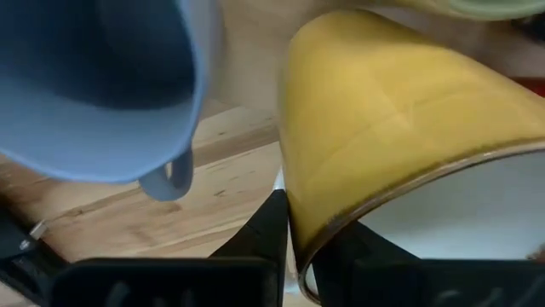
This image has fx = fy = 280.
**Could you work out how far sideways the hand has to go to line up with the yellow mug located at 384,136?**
1.6 cm to the right to line up with the yellow mug located at 384,136.

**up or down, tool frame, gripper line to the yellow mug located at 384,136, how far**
Nudge it 3.7 cm up.

